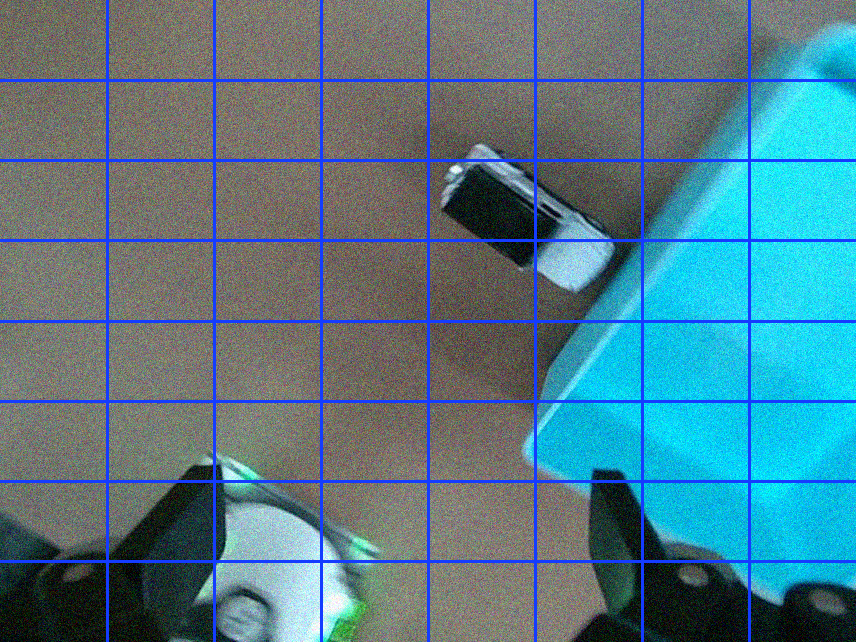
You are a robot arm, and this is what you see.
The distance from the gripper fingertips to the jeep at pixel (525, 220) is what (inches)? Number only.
10.5
